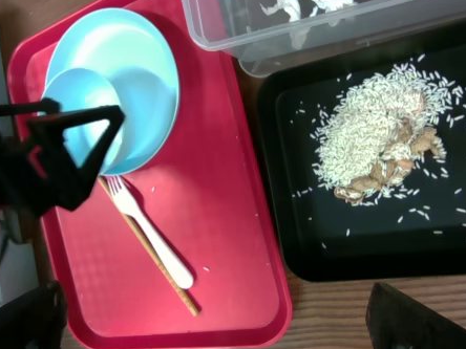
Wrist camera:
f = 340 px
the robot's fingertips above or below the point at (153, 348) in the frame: above
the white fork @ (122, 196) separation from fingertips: 12.7 in
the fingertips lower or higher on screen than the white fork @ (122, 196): lower
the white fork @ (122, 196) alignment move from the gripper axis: left 4.4 in and down 4.7 in
